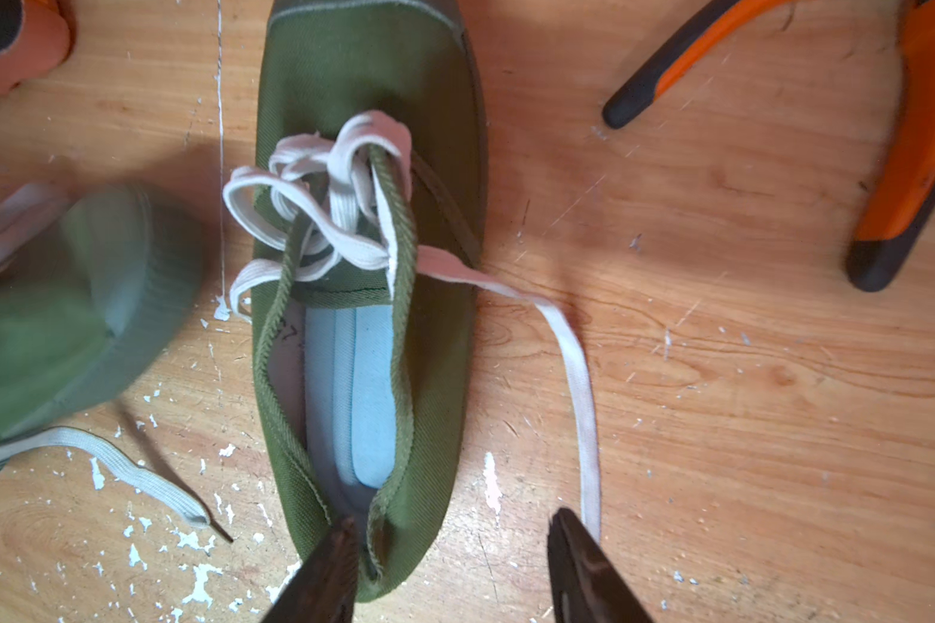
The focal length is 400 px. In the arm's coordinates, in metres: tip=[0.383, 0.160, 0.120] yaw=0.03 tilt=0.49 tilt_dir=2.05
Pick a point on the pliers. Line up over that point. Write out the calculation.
Pliers: pixel (889, 219)
Where the gripper would land: (508, 408)
Offset right in the picture ≈ 0.142 m
Offset up in the picture ≈ 0.080 m
Picture right, in the arm's axes = (cos(yaw), sin(yaw)) = (cos(0.03), sin(0.03)) = (1.000, 0.030)
Picture up, in the arm's axes = (-sin(yaw), cos(yaw)) = (-0.030, 1.000)
Move = offset right · picture right + offset up · picture up = 0.142 · (1.000, 0.030) + 0.080 · (-0.030, 1.000) = (0.140, 0.084) m
Target = tip + move = (0.383, 0.160) + (0.140, 0.084) = (0.523, 0.244) m
Length of the move = √(0.140² + 0.084²) = 0.163 m
Lined up to begin with (within 0.02 m)? 0.163 ≥ 0.02, so no
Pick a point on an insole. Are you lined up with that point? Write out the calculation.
Insole: pixel (351, 411)
Where the gripper would land: (508, 408)
Offset right in the picture ≈ -0.069 m
Offset up in the picture ≈ 0.002 m
Picture right, in the arm's axes = (cos(yaw), sin(yaw)) = (cos(0.03), sin(0.03)) = (1.000, 0.030)
Picture up, in the arm's axes = (-sin(yaw), cos(yaw)) = (-0.030, 1.000)
Move = offset right · picture right + offset up · picture up = -0.069 · (1.000, 0.030) + 0.002 · (-0.030, 1.000) = (-0.069, 0.000) m
Target = tip + move = (0.383, 0.160) + (-0.069, 0.000) = (0.314, 0.160) m
Length of the move = √((-0.069)² + 0.000²) = 0.069 m
Lined up (within 0.02 m)? 0.069 ≥ 0.02, so no
